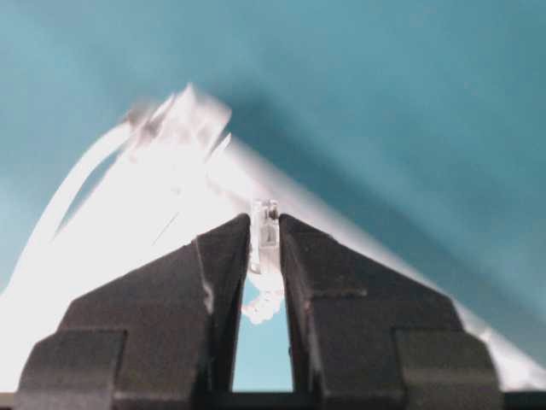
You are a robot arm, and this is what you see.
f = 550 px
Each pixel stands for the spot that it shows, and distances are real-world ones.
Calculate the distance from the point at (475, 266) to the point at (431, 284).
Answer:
22 mm
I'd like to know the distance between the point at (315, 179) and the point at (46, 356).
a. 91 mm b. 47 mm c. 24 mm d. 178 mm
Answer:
d. 178 mm
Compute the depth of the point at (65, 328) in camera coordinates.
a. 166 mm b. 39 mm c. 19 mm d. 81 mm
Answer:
d. 81 mm
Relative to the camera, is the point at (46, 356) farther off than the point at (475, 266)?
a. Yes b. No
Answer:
b. No
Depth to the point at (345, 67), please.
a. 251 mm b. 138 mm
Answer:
a. 251 mm
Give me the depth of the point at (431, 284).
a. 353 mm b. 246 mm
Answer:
b. 246 mm
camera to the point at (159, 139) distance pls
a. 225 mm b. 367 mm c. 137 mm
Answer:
a. 225 mm
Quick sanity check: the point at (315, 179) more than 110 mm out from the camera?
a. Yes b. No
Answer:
a. Yes
